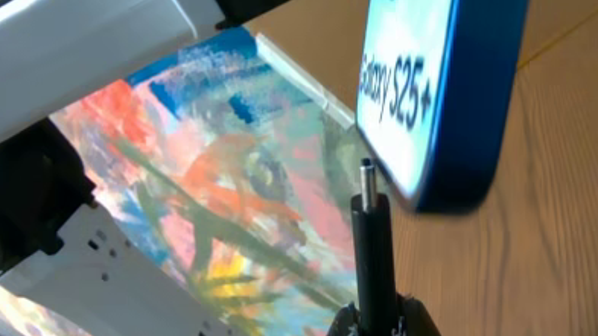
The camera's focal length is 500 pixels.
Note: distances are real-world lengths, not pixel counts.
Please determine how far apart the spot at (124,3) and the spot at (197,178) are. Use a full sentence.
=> The direct distance between the spot at (124,3) and the spot at (197,178) works out to 93.3 cm.
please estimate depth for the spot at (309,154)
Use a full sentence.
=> Along the camera's viewing axis, the spot at (309,154) is 101.1 cm out.
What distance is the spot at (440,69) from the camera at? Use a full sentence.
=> The camera's distance to the spot at (440,69) comes out to 4.7 cm.
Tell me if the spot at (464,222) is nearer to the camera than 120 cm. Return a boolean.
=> true
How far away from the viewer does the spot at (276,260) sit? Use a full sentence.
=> The spot at (276,260) lies at roughly 124.9 cm from the camera.
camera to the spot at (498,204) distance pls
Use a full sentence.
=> The estimated depth of the spot at (498,204) from the camera is 56.9 cm.
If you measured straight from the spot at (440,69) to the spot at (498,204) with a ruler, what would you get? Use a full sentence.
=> A string stretched from the spot at (440,69) to the spot at (498,204) would measure 57.2 cm.
